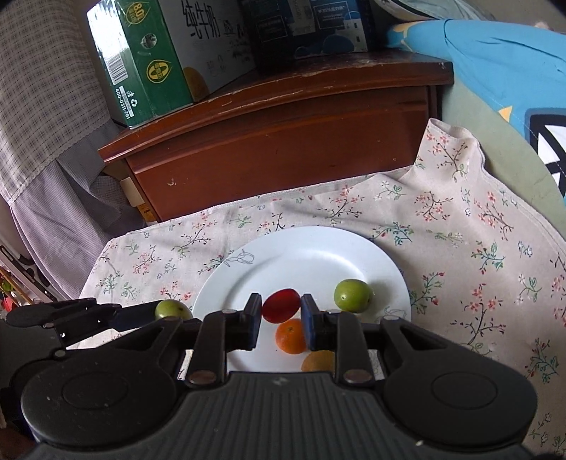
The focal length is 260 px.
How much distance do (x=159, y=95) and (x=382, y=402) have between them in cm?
34.5

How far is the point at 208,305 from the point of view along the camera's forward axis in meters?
0.256

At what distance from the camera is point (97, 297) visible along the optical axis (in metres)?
0.328

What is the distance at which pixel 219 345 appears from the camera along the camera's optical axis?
0.241ft

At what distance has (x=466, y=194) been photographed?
0.803ft

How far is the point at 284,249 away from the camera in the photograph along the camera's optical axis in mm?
290

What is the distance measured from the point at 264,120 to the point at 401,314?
0.258m

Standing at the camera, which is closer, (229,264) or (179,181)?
(229,264)

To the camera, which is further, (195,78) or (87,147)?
(87,147)

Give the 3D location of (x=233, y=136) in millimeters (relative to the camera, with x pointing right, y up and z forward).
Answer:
(-58, 129, 312)

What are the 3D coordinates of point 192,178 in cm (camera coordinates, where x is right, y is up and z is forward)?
(-12.5, 8.6, 35.9)

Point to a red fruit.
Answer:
(281, 304)

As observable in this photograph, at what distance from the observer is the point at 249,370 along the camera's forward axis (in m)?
0.204

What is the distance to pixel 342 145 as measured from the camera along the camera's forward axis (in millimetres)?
318

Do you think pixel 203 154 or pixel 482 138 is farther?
pixel 203 154

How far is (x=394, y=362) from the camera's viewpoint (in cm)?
6.7

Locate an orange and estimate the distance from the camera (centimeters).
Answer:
(291, 336), 19.5 centimeters

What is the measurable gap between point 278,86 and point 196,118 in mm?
105

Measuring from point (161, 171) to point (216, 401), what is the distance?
14.47 inches
